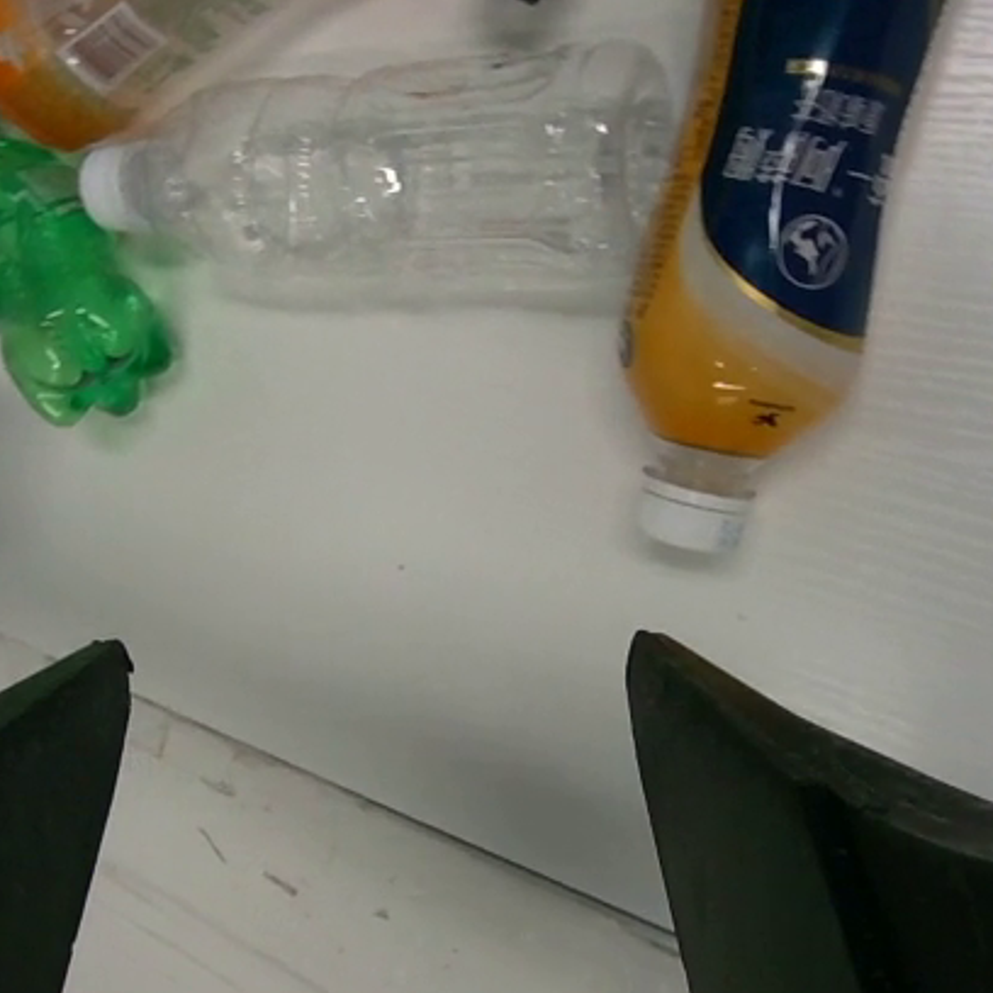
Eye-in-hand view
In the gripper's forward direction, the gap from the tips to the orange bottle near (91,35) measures 26 cm.
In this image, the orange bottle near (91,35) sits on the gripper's left.
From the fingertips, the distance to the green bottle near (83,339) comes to 26 cm.
